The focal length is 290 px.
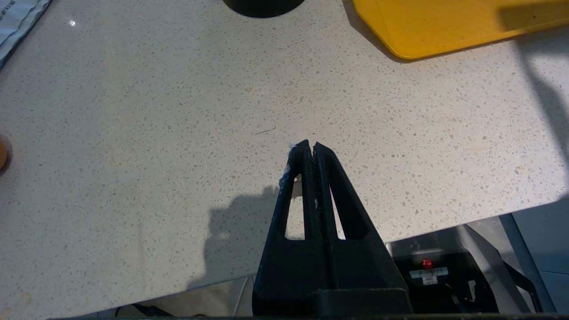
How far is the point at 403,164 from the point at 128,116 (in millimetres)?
336

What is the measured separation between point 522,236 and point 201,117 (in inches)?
50.00

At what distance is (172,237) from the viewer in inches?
12.32

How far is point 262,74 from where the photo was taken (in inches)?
14.22

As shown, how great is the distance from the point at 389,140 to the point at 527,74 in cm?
18.8

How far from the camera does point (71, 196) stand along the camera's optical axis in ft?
1.100

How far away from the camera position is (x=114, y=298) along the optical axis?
0.301 metres

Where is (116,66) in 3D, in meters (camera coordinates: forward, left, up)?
(0.377, 0.223, 0.128)

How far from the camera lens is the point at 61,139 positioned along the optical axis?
357 mm

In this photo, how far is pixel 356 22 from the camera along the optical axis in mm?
374

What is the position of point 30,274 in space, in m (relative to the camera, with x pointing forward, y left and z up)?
(0.314, 0.281, -0.124)

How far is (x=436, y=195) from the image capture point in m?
0.306

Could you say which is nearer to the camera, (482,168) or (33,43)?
(482,168)

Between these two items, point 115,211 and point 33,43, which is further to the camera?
point 33,43

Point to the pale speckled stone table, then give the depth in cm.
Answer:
(177, 134), 34.7 cm

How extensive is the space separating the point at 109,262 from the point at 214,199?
0.133 metres

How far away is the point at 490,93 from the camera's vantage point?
33.5 centimetres
